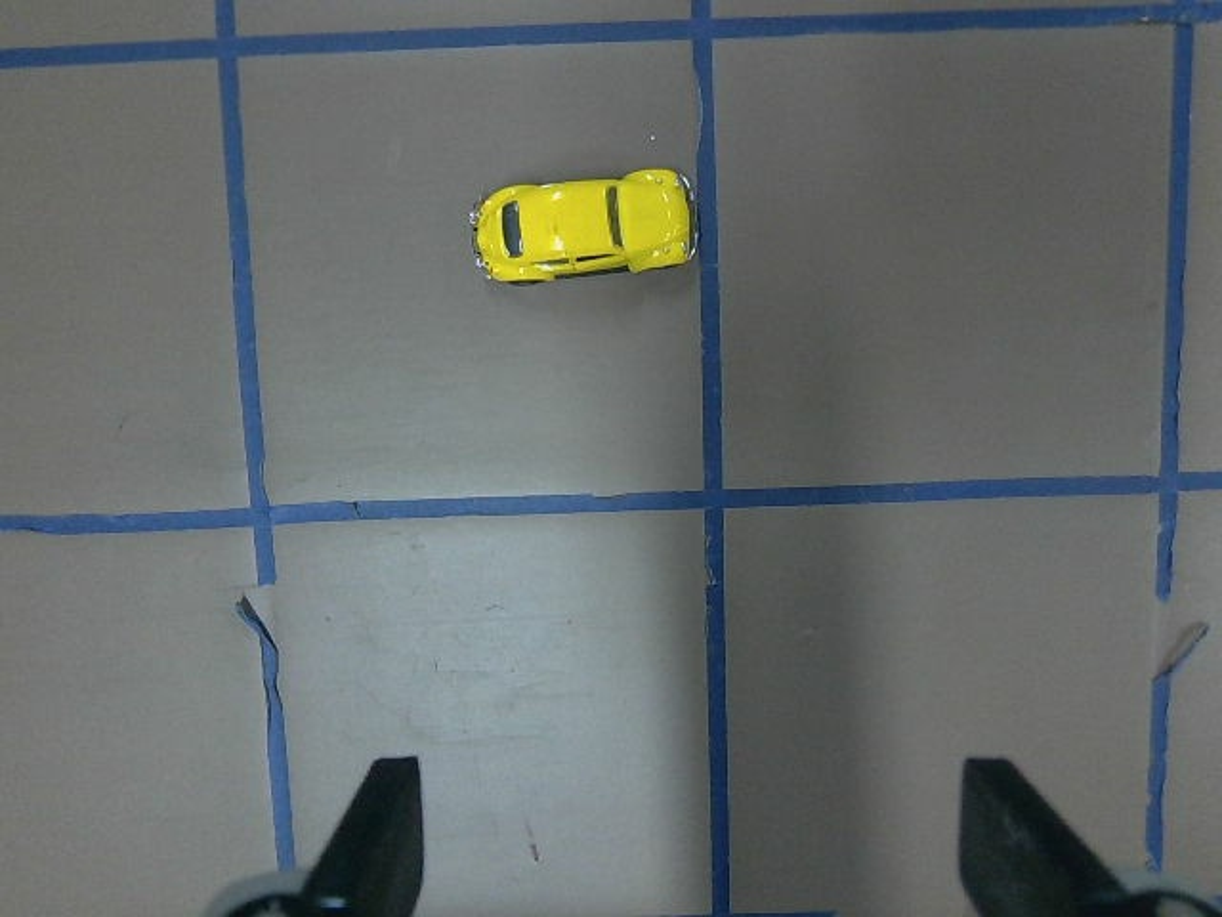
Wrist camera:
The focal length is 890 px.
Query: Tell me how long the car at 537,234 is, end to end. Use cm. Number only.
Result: 11.1
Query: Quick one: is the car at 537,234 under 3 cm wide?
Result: No.
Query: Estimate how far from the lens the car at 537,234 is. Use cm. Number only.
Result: 42.1
